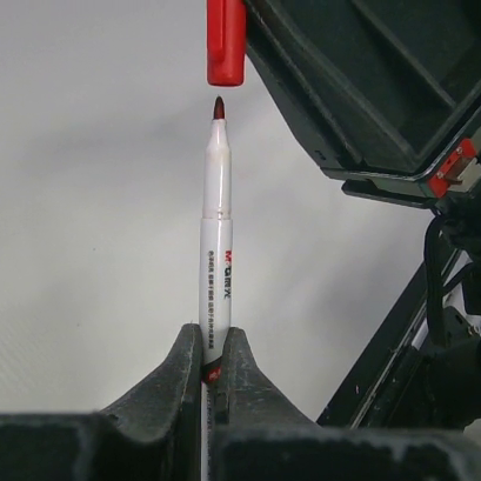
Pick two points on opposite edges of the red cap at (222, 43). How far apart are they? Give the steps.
Actual size ~ 1.1 cm
Edge pixels: (207, 43), (245, 43)
Apparent size = 245 - 207 = 38 px
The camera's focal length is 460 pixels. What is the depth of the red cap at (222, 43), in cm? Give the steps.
Distance = focal length * actual size / apparent size = 460 * 1.1 / 38 = 13.3 cm
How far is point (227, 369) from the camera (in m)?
0.107
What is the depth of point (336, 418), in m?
0.370
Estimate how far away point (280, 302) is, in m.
0.385
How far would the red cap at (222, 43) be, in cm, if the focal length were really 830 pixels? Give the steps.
Distance = focal length * actual size / apparent size = 830 * 1.1 / 38 = 24.0 cm
